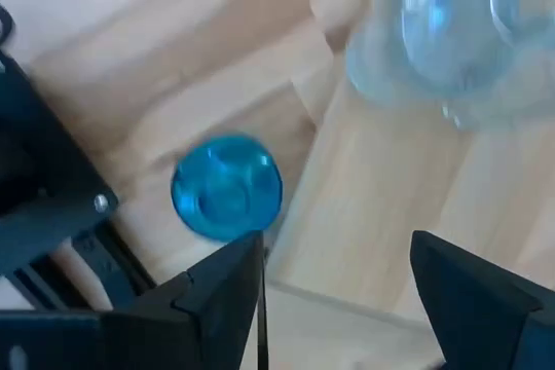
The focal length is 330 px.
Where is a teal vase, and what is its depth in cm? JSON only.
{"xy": [227, 189], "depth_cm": 17.6}
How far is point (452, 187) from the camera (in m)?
0.26
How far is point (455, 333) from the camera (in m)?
0.08
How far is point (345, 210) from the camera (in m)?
0.25
